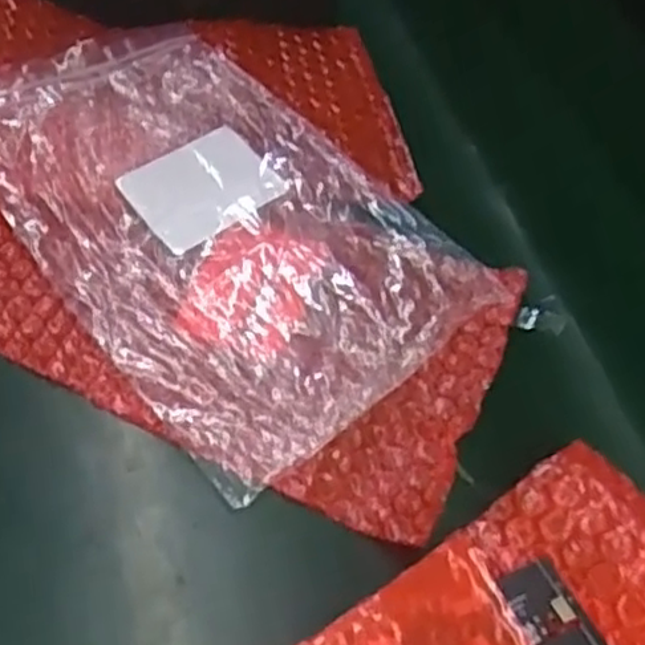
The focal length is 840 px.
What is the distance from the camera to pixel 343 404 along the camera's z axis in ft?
1.10

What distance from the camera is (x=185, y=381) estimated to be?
1.098 feet

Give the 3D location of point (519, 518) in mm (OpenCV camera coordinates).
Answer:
(68, 68, 314)

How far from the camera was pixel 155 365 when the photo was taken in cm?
33.5

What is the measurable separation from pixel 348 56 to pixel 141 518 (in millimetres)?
291

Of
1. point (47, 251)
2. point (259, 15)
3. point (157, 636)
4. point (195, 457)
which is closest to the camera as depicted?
point (157, 636)

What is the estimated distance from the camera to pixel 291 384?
339 mm

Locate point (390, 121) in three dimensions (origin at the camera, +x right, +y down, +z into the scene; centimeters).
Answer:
(3.6, -10.8, 44.9)

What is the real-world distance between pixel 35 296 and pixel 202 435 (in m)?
0.10

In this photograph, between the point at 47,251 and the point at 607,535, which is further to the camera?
the point at 47,251

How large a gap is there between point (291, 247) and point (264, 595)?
0.486 feet

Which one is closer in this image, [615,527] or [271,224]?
[615,527]

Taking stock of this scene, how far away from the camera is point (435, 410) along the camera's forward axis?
0.35 m

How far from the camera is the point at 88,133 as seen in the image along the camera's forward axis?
392 mm

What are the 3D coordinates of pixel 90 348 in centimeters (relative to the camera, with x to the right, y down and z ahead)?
(-9.4, 1.1, 33.7)

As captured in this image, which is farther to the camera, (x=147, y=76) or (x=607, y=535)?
(x=147, y=76)

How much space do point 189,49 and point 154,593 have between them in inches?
11.18

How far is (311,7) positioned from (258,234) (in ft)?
0.57

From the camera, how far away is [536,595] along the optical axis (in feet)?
0.99

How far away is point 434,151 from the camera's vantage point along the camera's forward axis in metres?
0.47

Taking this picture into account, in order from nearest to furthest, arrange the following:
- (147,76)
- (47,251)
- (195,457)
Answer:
(195,457)
(47,251)
(147,76)

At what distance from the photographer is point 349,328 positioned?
0.35 meters

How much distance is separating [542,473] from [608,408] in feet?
0.35
